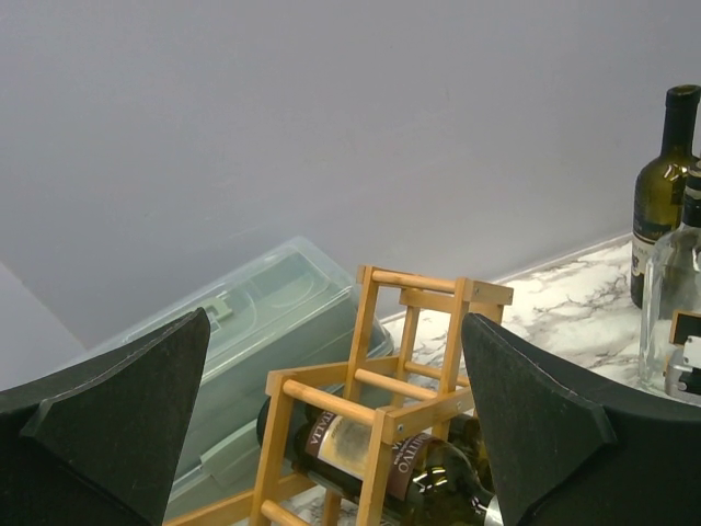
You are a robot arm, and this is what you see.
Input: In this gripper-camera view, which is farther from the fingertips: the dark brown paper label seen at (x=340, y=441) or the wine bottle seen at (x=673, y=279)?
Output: the wine bottle
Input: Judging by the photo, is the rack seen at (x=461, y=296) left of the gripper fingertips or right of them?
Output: right
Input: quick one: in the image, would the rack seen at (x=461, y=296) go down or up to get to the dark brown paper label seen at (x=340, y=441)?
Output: down
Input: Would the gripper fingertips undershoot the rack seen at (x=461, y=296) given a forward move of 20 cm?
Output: no
